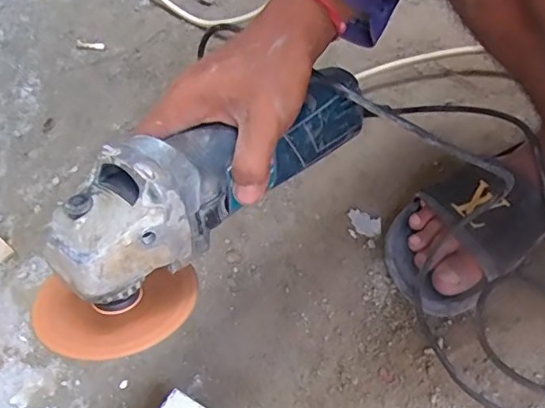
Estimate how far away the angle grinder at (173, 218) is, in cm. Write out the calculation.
Opposite edges: (331, 68), (64, 356)
Real span ≈ 25.0 cm
Span in the image = √((331 − 64)² + (356 − 68)²) = 393 px
Focal length ≈ 530 px
Depth = focal length × real span ÷ span in the image = 530 × 25.0 ÷ 393 = 33.7 cm
